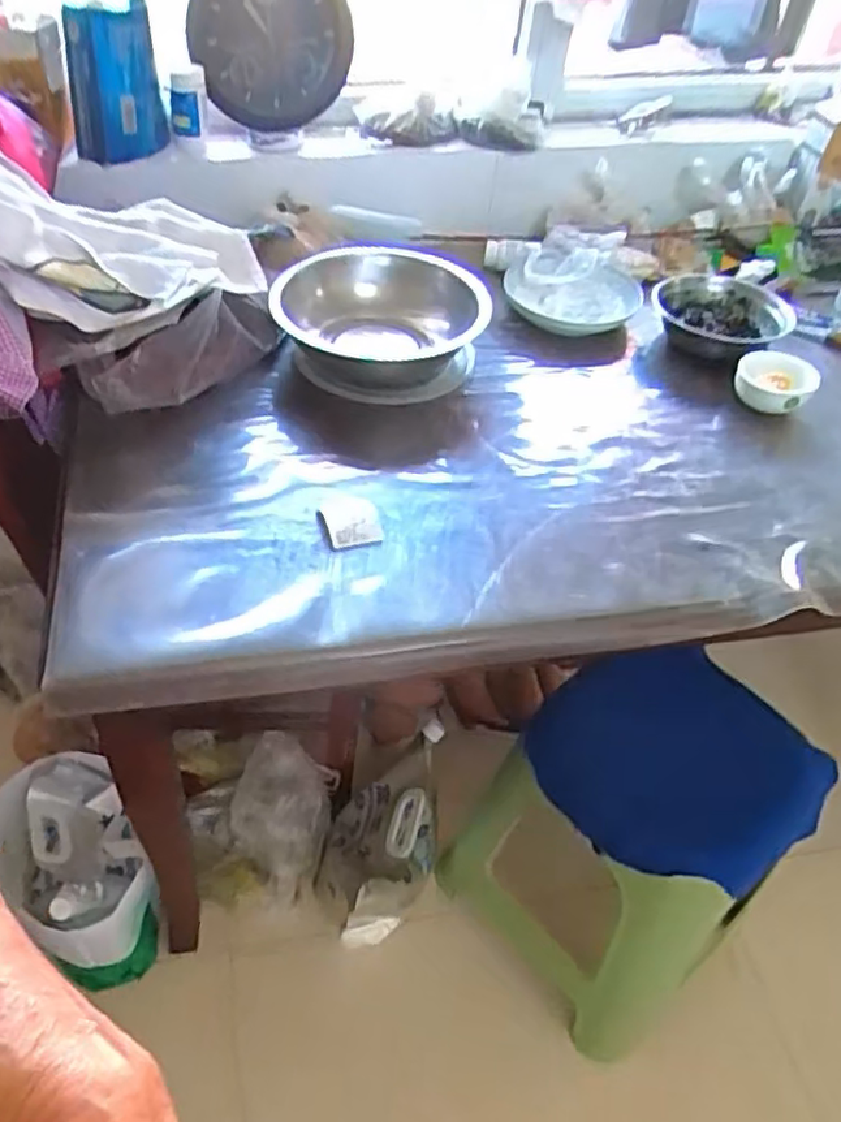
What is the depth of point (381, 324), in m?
1.056
